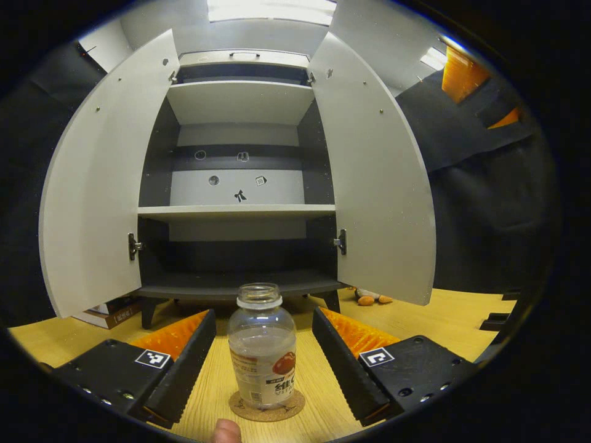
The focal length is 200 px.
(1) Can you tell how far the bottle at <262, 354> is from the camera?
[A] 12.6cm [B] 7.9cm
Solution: A
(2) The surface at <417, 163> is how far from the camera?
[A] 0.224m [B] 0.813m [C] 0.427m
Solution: A
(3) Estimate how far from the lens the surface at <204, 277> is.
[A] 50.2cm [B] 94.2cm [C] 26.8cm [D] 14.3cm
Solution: A
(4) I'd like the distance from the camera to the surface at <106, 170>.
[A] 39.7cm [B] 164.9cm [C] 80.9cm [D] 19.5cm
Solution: D
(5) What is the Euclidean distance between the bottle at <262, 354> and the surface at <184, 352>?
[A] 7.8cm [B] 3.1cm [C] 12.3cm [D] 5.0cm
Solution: A
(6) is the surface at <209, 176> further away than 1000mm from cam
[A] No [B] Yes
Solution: A
